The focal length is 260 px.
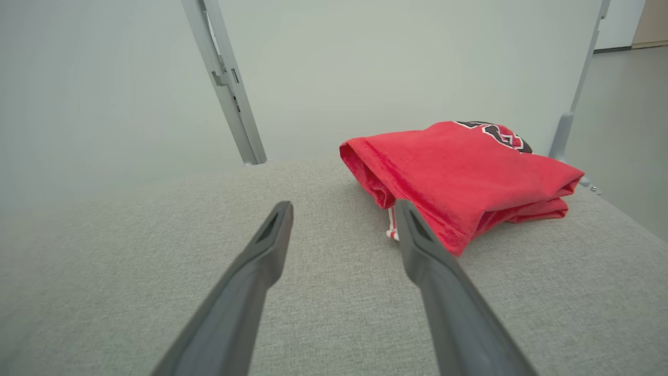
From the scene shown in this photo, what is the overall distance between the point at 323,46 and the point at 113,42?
512 mm

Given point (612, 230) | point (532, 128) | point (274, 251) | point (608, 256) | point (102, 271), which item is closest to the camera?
point (274, 251)

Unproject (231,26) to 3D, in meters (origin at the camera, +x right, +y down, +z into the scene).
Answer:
(-0.240, -0.379, 0.595)

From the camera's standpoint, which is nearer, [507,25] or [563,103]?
[507,25]

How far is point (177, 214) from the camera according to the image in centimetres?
35.1

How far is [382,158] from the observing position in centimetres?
26.3

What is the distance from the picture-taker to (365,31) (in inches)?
24.20

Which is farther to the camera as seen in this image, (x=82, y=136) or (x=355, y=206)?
(x=82, y=136)

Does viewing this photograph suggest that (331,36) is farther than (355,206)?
Yes

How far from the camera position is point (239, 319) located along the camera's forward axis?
0.201ft

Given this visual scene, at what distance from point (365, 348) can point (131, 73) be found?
2.680 ft

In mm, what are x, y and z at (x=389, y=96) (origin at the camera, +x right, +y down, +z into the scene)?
(152, -250, 703)

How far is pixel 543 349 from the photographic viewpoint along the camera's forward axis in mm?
164

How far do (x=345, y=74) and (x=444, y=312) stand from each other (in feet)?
2.238

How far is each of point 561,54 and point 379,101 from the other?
0.507 meters

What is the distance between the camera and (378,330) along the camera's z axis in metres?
0.191

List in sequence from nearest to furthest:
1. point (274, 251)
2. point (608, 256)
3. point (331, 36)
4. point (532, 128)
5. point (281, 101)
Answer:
point (274, 251) < point (608, 256) < point (331, 36) < point (281, 101) < point (532, 128)

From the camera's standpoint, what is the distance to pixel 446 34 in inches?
24.76

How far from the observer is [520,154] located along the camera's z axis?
254 mm

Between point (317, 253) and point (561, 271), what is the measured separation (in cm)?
21.1

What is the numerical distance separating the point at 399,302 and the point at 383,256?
0.047m

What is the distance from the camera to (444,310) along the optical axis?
0.221 ft

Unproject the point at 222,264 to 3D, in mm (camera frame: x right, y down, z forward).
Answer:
(-113, 78, 261)
